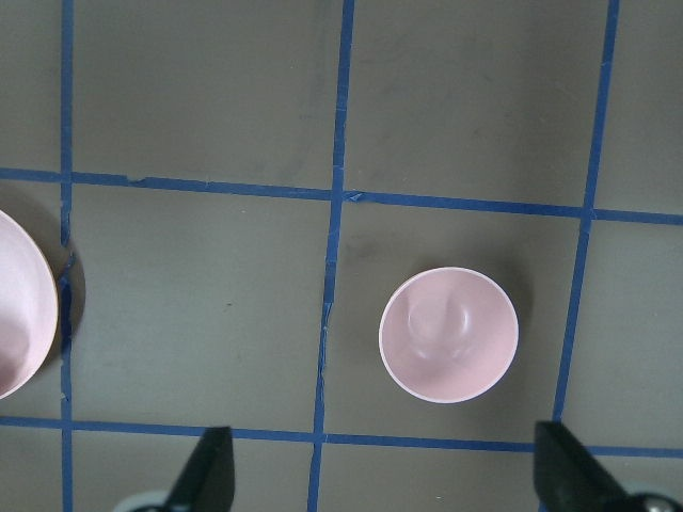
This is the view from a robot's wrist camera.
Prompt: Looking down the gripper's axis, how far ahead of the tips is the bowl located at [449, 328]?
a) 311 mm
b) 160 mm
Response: a)

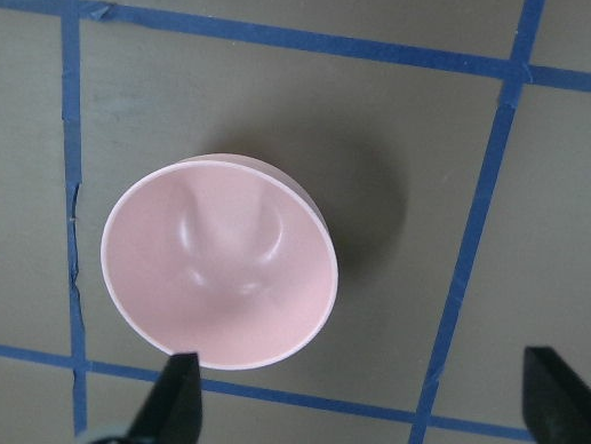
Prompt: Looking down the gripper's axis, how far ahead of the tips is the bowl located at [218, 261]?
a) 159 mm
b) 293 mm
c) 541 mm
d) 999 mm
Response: a)

